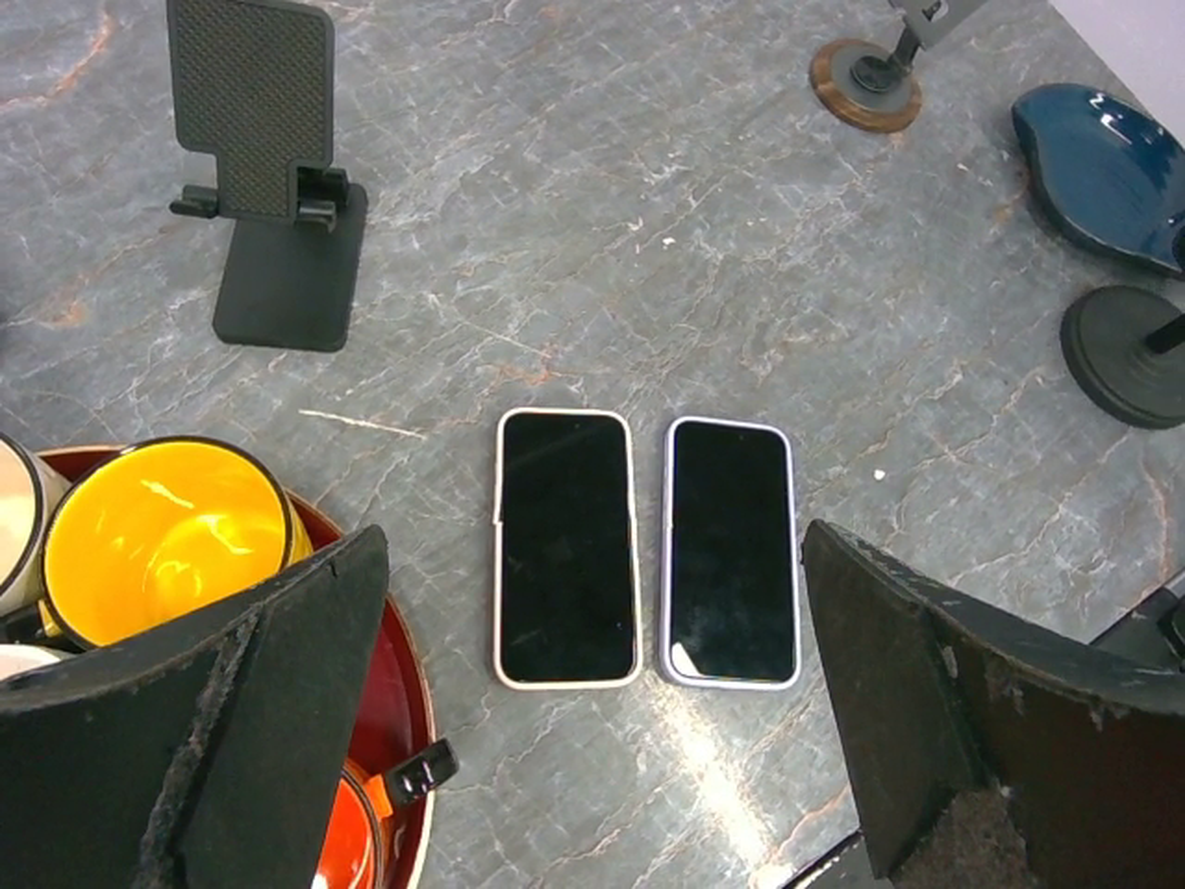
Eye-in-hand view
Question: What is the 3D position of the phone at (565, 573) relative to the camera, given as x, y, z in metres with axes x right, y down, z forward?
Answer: [-0.019, 0.065, 0.379]

